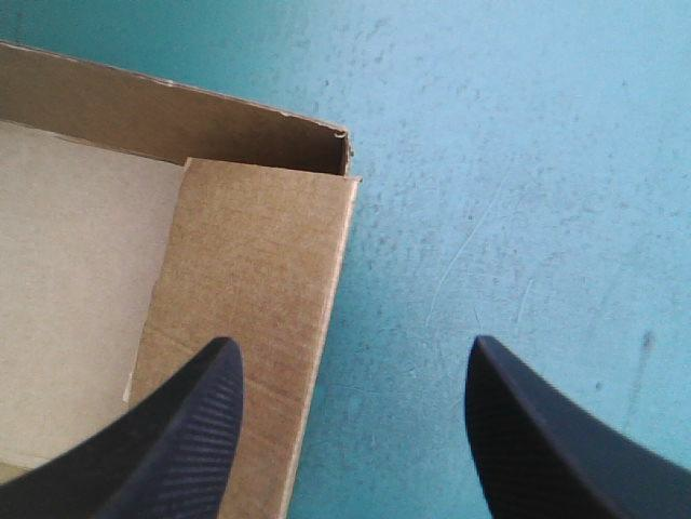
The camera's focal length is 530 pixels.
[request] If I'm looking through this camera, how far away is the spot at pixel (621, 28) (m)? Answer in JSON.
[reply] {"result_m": 0.312}
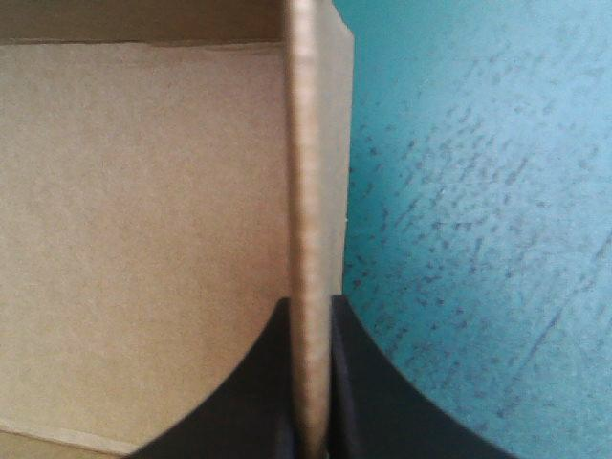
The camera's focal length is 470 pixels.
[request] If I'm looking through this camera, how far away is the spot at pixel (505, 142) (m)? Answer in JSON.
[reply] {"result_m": 0.229}
